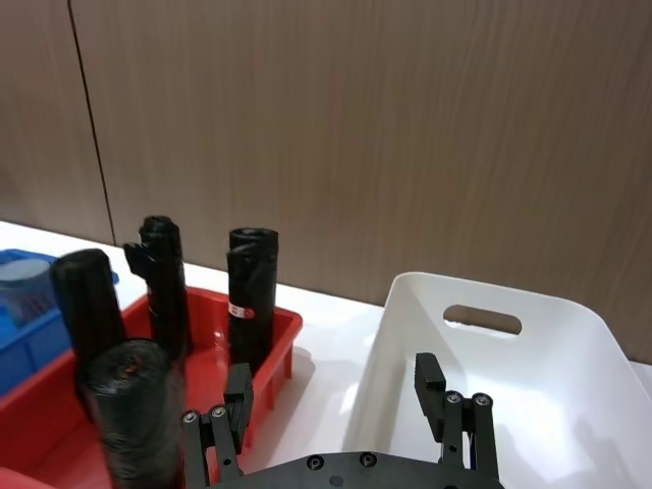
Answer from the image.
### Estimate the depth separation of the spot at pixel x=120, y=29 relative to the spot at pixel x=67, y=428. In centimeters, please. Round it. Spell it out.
Eighteen centimetres.

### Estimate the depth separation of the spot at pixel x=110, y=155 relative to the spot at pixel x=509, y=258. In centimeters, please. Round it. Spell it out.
Thirteen centimetres.

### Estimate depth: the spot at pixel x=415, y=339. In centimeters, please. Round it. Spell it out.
Forty-five centimetres.

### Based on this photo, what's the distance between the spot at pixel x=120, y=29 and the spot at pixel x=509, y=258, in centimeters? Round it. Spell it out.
Fifty-eight centimetres.

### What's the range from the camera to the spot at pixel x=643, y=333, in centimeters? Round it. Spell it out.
Forty-seven centimetres.

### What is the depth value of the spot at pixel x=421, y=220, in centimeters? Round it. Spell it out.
Fifty centimetres.

